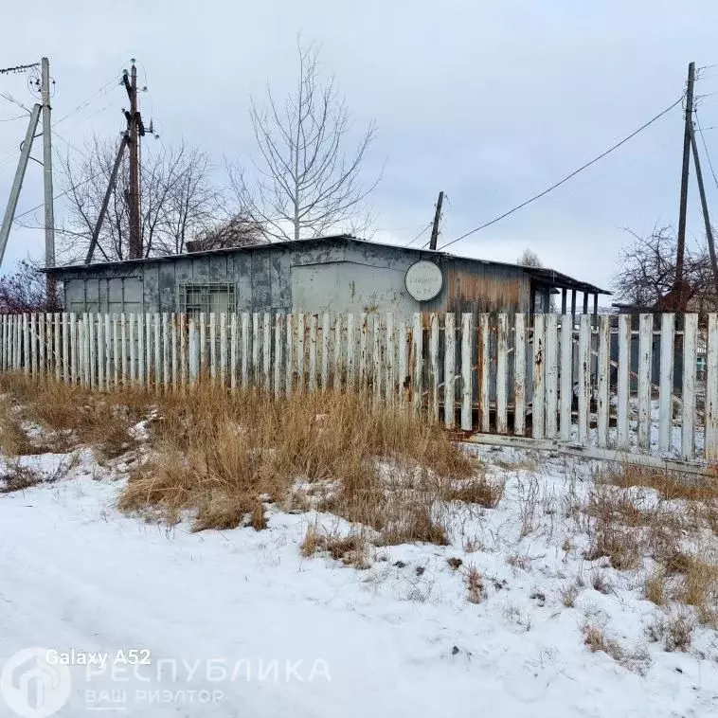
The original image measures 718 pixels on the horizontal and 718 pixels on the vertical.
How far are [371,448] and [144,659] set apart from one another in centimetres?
299

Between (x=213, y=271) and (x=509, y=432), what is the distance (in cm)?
679

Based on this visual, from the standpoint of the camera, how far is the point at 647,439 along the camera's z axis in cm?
488

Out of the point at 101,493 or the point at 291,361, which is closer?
the point at 101,493

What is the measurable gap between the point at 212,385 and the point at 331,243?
3349 mm

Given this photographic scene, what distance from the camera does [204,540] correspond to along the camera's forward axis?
3.20 m

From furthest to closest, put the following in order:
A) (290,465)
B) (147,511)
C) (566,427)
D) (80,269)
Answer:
(80,269)
(566,427)
(290,465)
(147,511)

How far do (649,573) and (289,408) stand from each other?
12.5 feet

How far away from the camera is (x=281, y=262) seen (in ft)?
30.2

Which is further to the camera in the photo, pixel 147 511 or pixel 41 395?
pixel 41 395

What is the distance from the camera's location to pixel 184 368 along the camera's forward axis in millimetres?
8180

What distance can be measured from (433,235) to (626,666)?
21.6 metres

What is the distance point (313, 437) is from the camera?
4664 millimetres

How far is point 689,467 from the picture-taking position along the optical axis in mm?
4613

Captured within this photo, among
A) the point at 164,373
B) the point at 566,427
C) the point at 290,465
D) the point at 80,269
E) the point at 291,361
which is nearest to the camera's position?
the point at 290,465

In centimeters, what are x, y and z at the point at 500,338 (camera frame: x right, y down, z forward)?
(165, -24, 563)

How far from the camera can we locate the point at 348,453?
14.4 feet

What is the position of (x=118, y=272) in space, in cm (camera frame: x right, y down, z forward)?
(-537, -194, 1082)

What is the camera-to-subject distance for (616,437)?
5152mm

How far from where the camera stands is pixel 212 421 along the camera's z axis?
18.3 ft

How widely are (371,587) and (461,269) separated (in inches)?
280

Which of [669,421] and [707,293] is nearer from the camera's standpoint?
[669,421]

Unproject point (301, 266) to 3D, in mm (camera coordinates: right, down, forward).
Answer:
(-1069, -1723, 9031)
